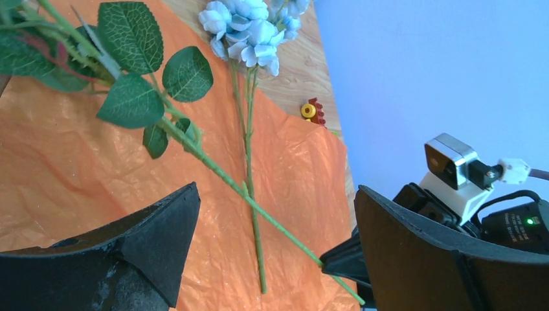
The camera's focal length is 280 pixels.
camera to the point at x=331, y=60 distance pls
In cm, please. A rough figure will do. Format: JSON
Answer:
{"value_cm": 85}
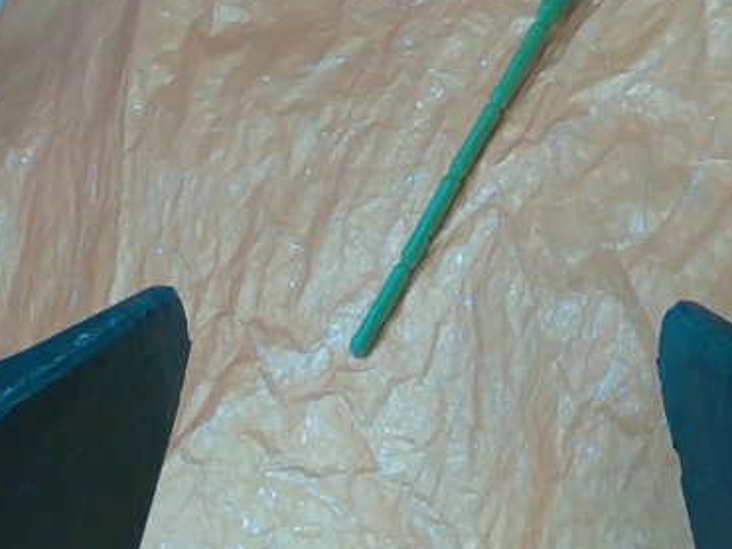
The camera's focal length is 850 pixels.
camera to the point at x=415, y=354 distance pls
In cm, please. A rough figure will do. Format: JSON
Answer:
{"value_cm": 26}
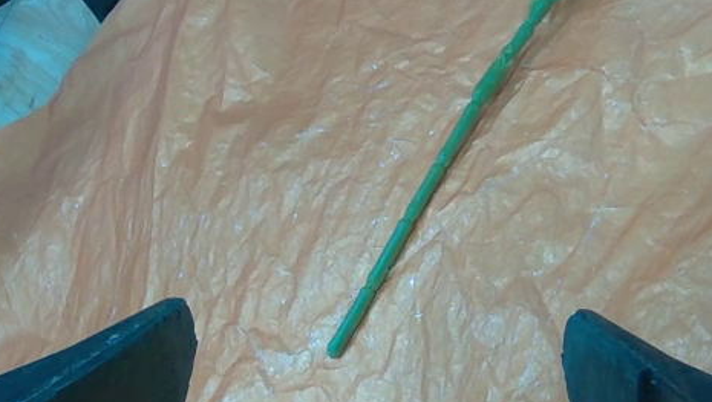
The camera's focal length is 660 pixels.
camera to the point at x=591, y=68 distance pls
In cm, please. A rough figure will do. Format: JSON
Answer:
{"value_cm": 25}
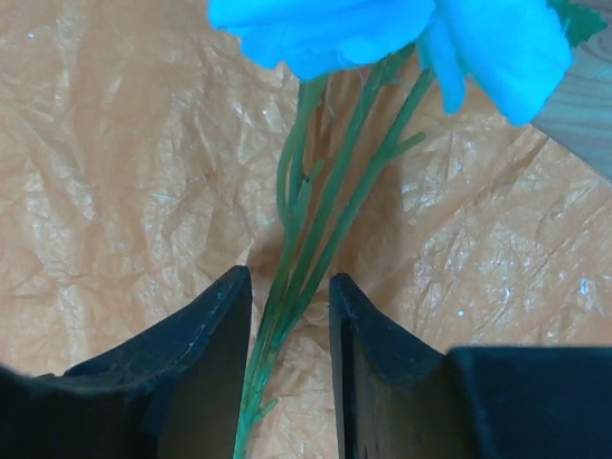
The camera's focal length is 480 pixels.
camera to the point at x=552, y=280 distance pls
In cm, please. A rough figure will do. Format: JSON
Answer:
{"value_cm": 15}
